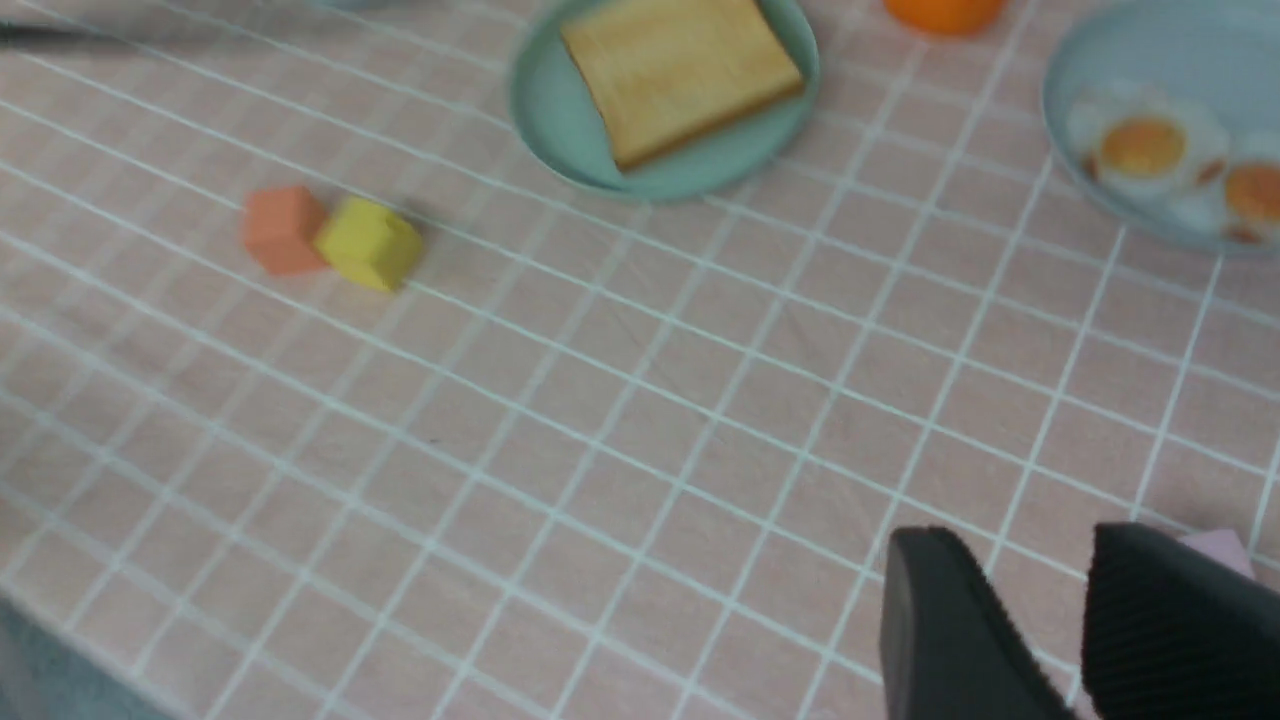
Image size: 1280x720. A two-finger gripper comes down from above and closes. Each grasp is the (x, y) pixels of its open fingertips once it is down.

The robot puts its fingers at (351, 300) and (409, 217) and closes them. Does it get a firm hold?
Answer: Yes

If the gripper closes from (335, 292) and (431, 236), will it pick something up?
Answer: Yes

